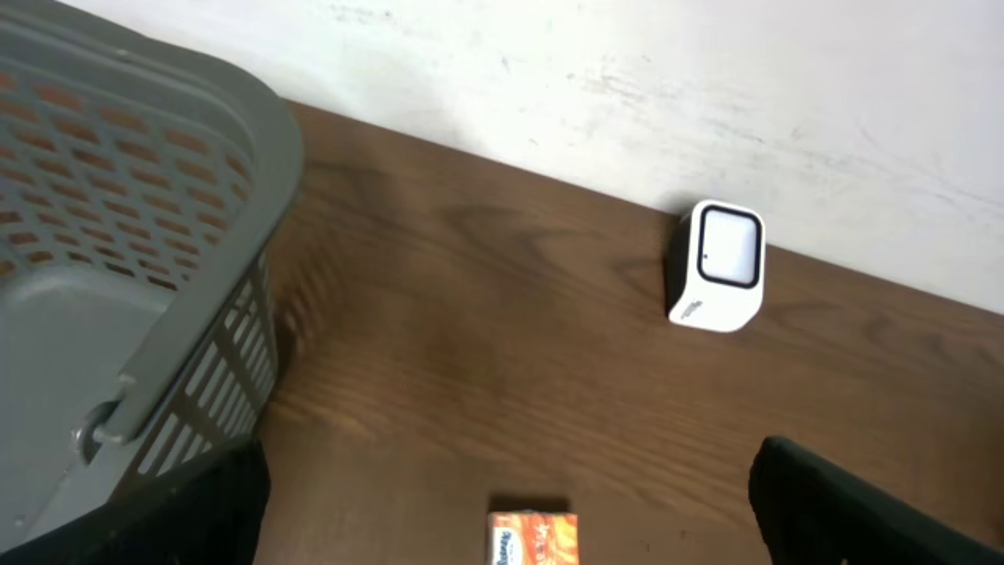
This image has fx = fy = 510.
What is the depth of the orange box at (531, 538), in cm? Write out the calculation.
Real size ≈ 7.1 cm
Edges: (490, 538), (576, 538)
Size in pixels = 576 - 490 = 86 px
Depth = focal length * real size / size in pixels = 510 * 7.1 / 86 = 42.1 cm
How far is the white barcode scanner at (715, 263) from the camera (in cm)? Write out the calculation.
Real size ≈ 13.8 cm
Edges: (711, 329), (720, 202)
Size in pixels = sqrt((720 - 711)^2 + (329 - 202)^2) = 127 px
Depth = focal length * real size / size in pixels = 510 * 13.8 / 127 = 55.4 cm
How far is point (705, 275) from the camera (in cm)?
52.6
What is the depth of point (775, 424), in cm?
53.4
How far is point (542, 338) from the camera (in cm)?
52.7
